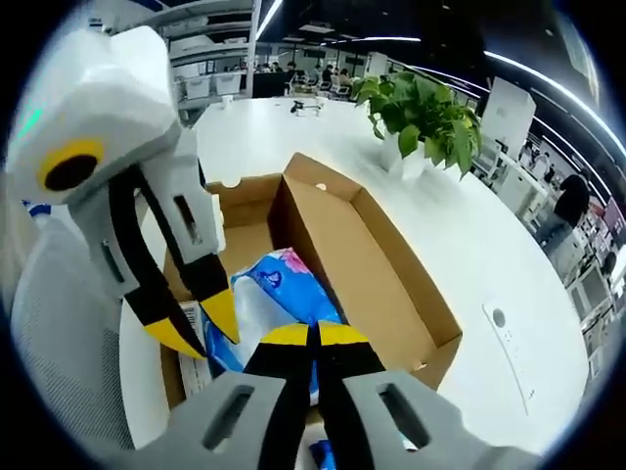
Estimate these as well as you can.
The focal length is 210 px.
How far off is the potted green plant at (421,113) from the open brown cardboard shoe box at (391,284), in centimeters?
38.2 centimeters
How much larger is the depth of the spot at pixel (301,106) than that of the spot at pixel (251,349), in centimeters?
88.2 centimeters
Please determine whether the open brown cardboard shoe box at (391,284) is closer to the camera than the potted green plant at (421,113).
yes
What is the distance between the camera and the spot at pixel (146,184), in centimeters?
7.3 centimeters
